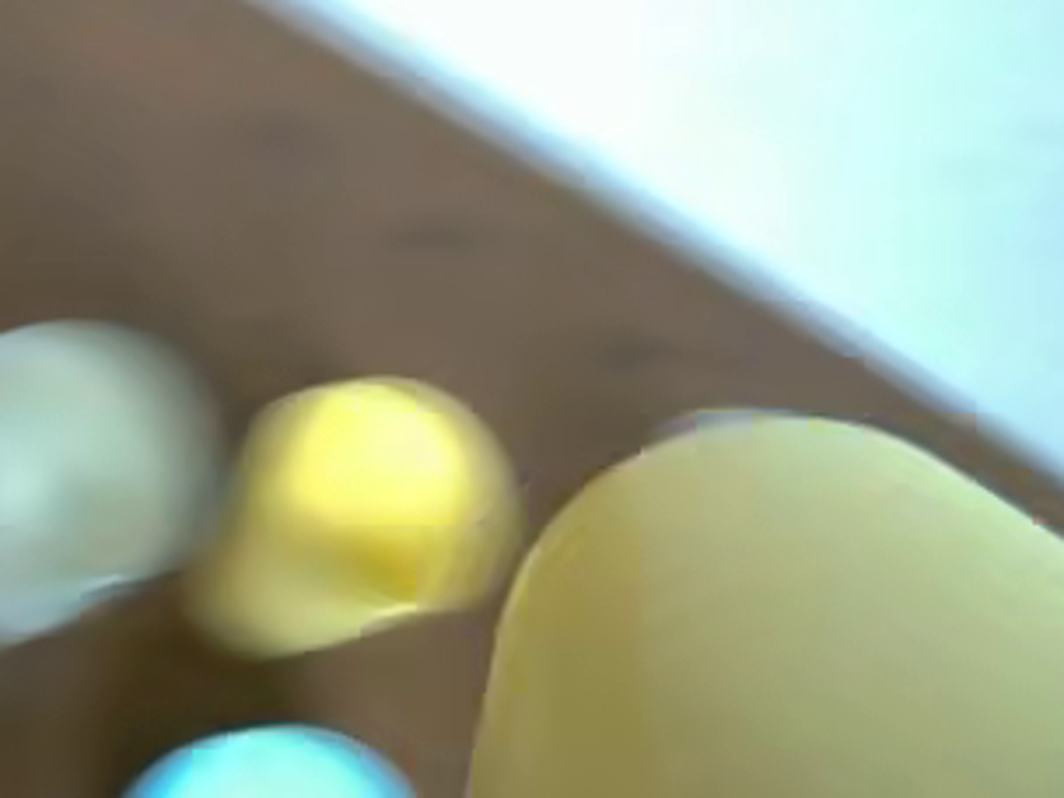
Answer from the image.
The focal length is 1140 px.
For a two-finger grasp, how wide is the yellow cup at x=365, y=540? 81 mm
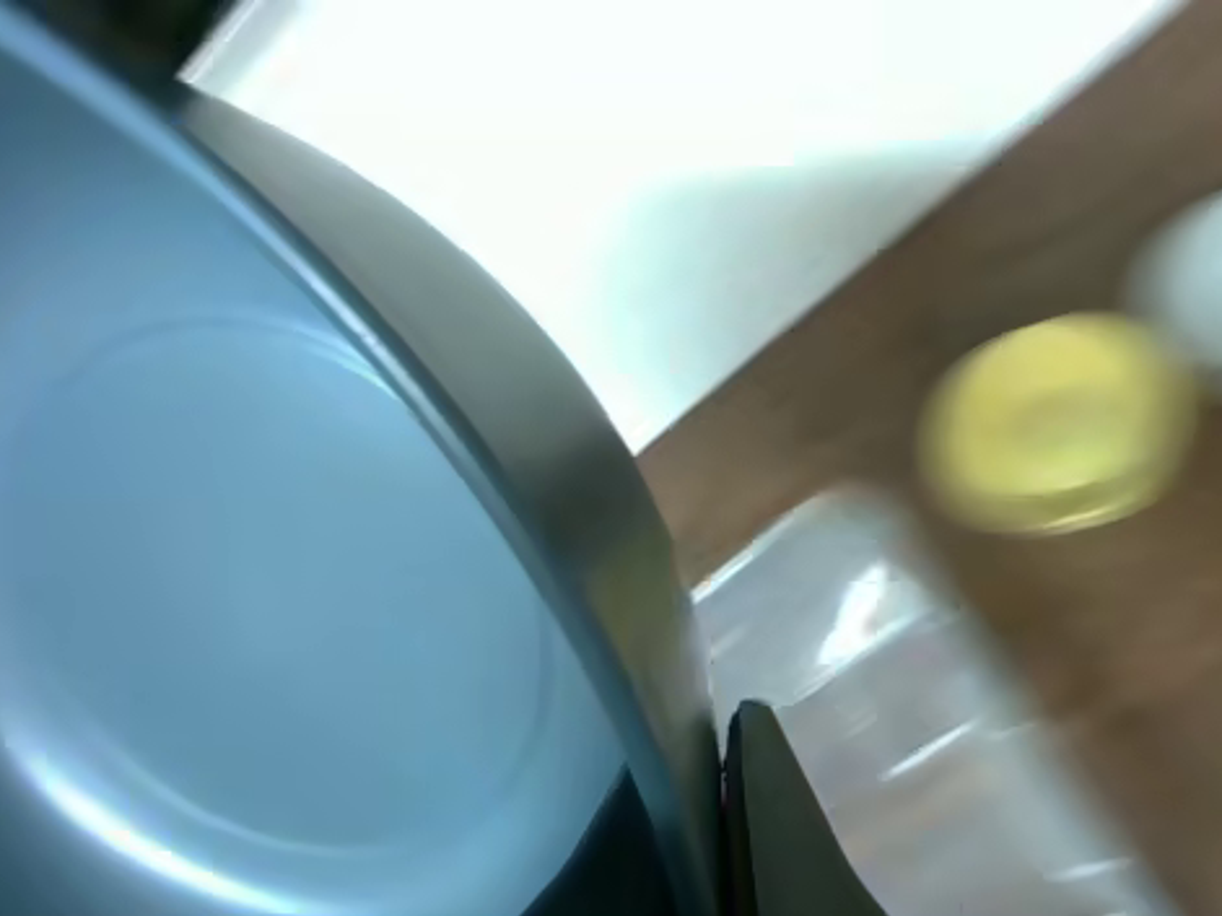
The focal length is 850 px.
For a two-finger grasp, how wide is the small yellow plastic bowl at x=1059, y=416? 150 mm
